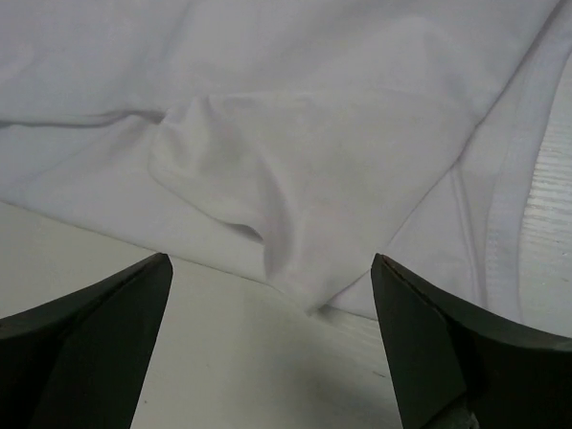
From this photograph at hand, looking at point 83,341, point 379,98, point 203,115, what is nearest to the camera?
point 83,341

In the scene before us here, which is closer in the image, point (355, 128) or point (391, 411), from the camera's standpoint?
point (391, 411)

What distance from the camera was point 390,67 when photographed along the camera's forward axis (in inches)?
8.43

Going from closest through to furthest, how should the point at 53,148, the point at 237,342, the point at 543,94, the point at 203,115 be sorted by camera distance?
the point at 543,94, the point at 237,342, the point at 203,115, the point at 53,148

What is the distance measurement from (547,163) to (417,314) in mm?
125

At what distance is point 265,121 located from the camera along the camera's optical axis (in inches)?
9.73

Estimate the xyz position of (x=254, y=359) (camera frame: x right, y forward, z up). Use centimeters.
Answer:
(-2.0, 22.9, -9.0)

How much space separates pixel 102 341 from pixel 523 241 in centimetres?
17.9

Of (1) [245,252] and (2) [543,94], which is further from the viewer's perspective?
(1) [245,252]

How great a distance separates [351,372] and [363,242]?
0.071 meters

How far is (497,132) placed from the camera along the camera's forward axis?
185 mm

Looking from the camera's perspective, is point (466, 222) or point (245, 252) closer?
point (466, 222)

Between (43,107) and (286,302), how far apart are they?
316mm

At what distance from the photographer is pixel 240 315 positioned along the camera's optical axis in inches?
9.35

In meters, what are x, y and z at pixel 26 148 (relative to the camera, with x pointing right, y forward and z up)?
(-0.257, 0.369, 0.065)

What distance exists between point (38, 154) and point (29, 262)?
0.339ft

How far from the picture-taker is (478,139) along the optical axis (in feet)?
0.620

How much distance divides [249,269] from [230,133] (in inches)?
3.70

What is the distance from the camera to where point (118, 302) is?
0.103 metres

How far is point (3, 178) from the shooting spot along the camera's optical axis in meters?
0.381

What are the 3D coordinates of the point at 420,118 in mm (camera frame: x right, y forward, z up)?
(73, 203, 52)

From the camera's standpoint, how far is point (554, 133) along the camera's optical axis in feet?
0.573

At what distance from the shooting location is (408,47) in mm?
211
